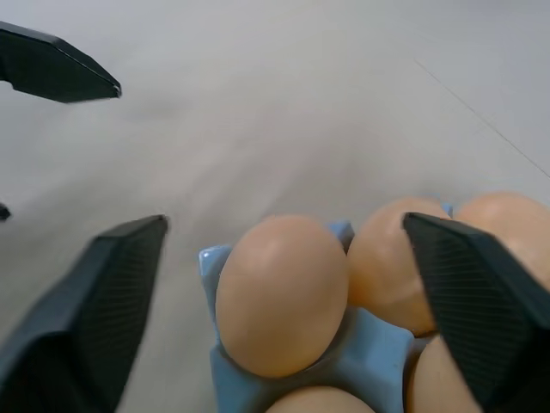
Q: Give me the depth of pixel 340,311.
A: Approximately 106mm
Q: Does the camera see pixel 478,240 at a greater distance than pixel 274,357? Reply YES or NO.
A: NO
Q: Give the depth of pixel 59,290 relative to the camera.
A: Approximately 59mm
Q: Pixel 274,357 to pixel 196,203, how far?
A: Approximately 111mm
Q: Given pixel 196,203 and pixel 244,397, return the one farther from the camera.
A: Pixel 196,203
